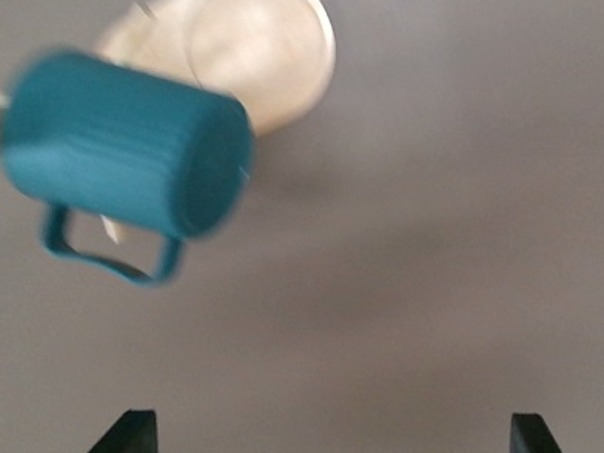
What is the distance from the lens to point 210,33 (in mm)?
523

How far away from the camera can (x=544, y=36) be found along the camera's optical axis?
50.7cm

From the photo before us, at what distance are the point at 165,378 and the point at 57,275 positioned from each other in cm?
14.2

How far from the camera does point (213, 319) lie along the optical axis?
0.596m

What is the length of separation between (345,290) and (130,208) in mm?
322

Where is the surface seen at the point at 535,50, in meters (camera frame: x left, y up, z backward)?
(-0.210, 0.159, -0.511)

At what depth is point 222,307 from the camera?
592mm

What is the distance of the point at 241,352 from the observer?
0.603 m

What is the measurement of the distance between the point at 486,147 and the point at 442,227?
86mm

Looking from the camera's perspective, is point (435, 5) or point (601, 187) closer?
point (435, 5)

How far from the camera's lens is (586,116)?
1.718ft

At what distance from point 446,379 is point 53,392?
388 mm

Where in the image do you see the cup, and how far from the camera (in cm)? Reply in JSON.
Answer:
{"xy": [124, 161], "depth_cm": 28.1}

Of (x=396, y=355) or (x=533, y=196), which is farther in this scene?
(x=396, y=355)

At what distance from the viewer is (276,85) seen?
20.95 inches

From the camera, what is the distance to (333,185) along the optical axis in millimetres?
555

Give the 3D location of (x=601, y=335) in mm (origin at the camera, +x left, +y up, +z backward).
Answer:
(-304, -111, -579)

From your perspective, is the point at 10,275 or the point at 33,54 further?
the point at 10,275
